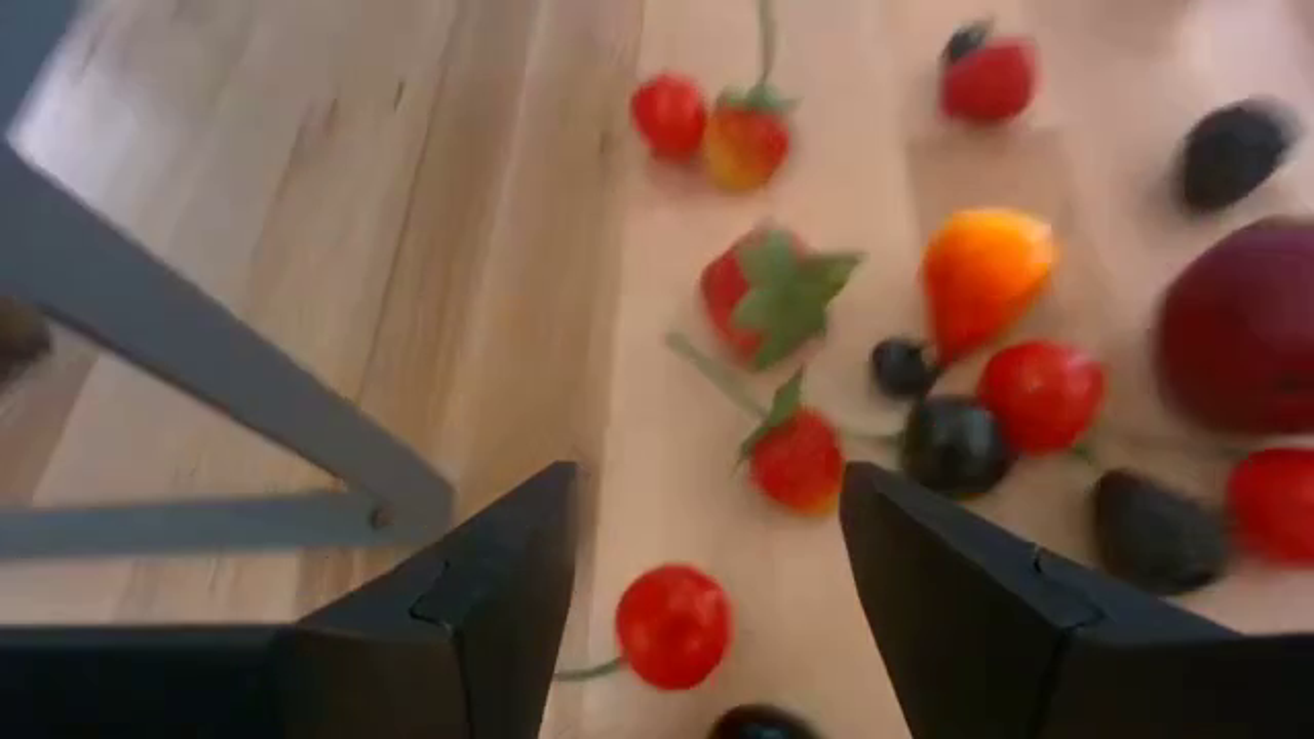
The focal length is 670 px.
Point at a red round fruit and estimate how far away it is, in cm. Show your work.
Location: (672, 612)
Edge pixels: (673, 565), (673, 688)
Span in the image = 688 − 565 = 123 px
Physical span ≈ 2.5 cm
Distance = focal length × physical span ÷ span in the image = 670 × 2.5 ÷ 123 = 13.6 cm
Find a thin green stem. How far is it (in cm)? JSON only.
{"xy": [586, 676], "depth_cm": 15.3}
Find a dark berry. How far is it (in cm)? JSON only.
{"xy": [1161, 534], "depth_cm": 13.5}
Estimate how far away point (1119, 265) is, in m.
0.179
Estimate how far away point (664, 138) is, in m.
0.209
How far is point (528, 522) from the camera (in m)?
0.080
